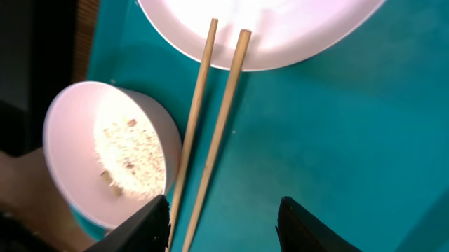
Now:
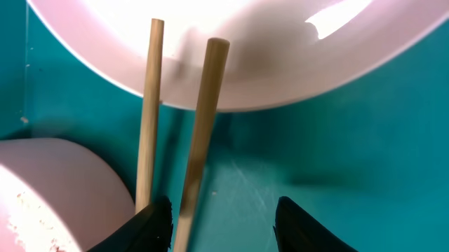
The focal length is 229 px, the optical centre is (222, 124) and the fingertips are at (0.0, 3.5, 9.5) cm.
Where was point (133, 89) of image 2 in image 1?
[195, 57]
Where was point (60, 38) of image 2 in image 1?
[157, 26]
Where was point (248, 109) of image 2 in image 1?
[258, 69]
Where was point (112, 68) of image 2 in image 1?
[184, 46]
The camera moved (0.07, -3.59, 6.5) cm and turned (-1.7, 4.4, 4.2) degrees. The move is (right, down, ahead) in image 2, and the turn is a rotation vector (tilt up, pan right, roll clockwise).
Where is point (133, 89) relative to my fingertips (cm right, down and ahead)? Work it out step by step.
Same point in image 1: (195, 57)
Lens distortion: small
Without the rotation = (195, 57) rotated by (1.7, -4.4, -4.2) degrees = (171, 51)
Disparity in x = 171 - 133 = 38 px
Pixels from centre = 171 - 222 = -51 px
Depth = (focal length * move right - pixels from centre * move ahead) / disparity = (229 * 0.07 - (-51) * 6.5) / 38 = (16.03 - (-331.5)) / 38 = 347.53 / 38 = 9.1 cm
Right of the camera = (x - centre x) * depth / focal length = (133 - 222) * 9.1 / 229 = -3.5 cm
Down from the camera = (y - centre y) * depth / focal length = (89 - 124) * 9.1 / 229 = -1.4 cm
Offset = (right, down, depth) - fingertips = (-3.5, -1.4, 9.1) - (0.0, 3.5, 9.5) = (-3.5, -4.9, -0.4) cm
Between the fingers? no
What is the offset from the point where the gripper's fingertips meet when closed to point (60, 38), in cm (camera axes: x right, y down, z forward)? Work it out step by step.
Same point in image 1: (157, 26)
Lens distortion: small
Without the rotation = (157, 26) rotated by (1.7, -4.4, -4.2) degrees = (129, 21)
Disparity in x = 129 - 60 = 69 px
Pixels from centre = 129 - 222 = -93 px
Depth = (focal length * move right - pixels from centre * move ahead) / disparity = (229 * 0.07 - (-93) * 6.5) / 69 = (16.03 - (-604.5)) / 69 = 620.53 / 69 = 9.0 cm
Right of the camera = (x - centre x) * depth / focal length = (60 - 222) * 9.0 / 229 = -6.4 cm
Down from the camera = (y - centre y) * depth / focal length = (38 - 124) * 9.0 / 229 = -3.4 cm
Offset = (right, down, depth) - fingertips = (-6.4, -3.4, 9.0) - (0.0, 3.5, 9.5) = (-6.4, -6.9, -0.5) cm
Between the fingers? no
